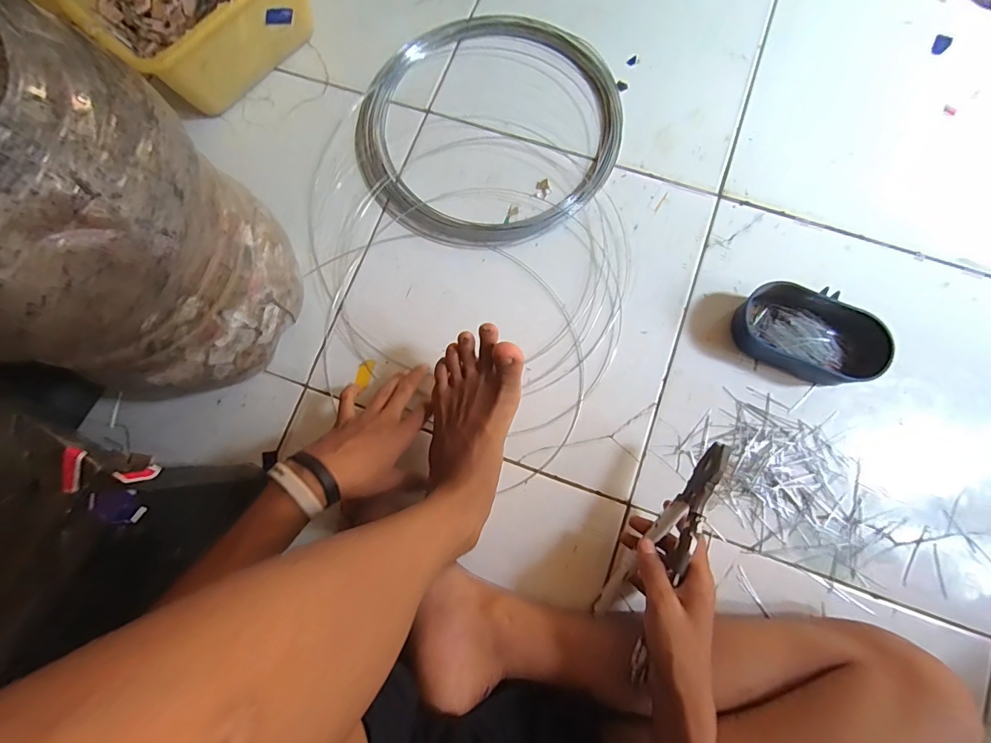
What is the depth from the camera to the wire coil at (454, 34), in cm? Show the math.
Edge pixels: (354, 129), (623, 129)
True size across the view ≈ 35.5 cm
Apparent size = 623 - 354 = 269 px
Focal length ≈ 450 px
Distance = focal length · true size / apparent size = 450 · 35.5 / 269 = 59.4 cm
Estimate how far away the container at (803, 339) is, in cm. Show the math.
Edge pixels: (740, 305), (889, 368)
True size across the view ≈ 18.2 cm
Apparent size = √((889 - 740)² + (368 - 305)²) = 162 px
Distance = focal length · true size / apparent size = 450 · 18.2 / 162 = 50.6 cm
